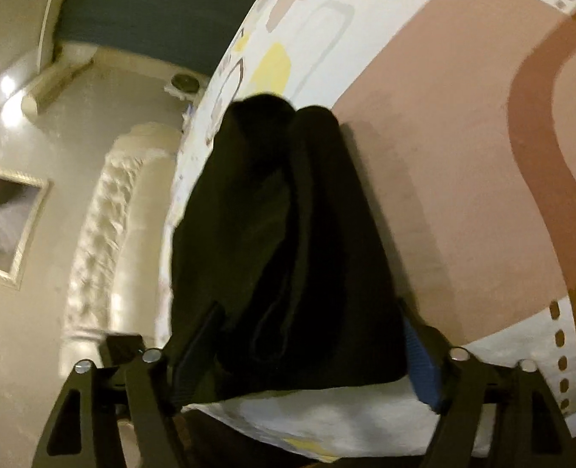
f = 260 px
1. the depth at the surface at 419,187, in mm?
117 mm.
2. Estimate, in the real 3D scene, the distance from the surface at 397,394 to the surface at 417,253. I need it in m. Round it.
0.07 m.
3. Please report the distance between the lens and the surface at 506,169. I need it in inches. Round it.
3 in.
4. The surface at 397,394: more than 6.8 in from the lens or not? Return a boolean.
False
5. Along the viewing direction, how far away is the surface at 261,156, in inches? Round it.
6 in.
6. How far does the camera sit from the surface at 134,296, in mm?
1127 mm.
